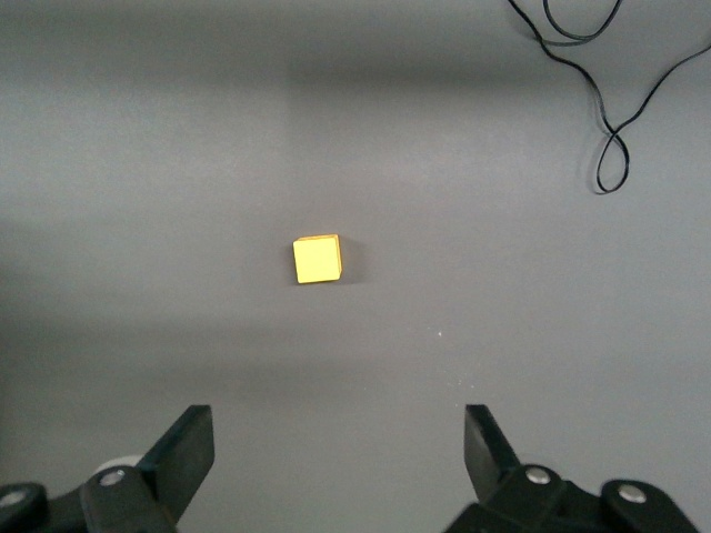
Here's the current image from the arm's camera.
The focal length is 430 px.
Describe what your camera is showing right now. A small yellow block sits on a plain grey surface, with a thin black cable at the upper right and two black gripper fingers at the bottom.
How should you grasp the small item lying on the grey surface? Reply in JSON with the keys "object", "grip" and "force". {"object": "yellow block", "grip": "close the two fingers on opposite flat sides", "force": "gentle but firm"}
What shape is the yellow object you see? It is shaped like a cube.
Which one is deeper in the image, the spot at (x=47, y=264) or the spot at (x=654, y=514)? the spot at (x=47, y=264)
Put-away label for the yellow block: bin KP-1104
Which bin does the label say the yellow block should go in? The label says it goes in bin KP-1104.
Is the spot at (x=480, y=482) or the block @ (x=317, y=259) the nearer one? the spot at (x=480, y=482)
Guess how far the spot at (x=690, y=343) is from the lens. around 56.8 cm
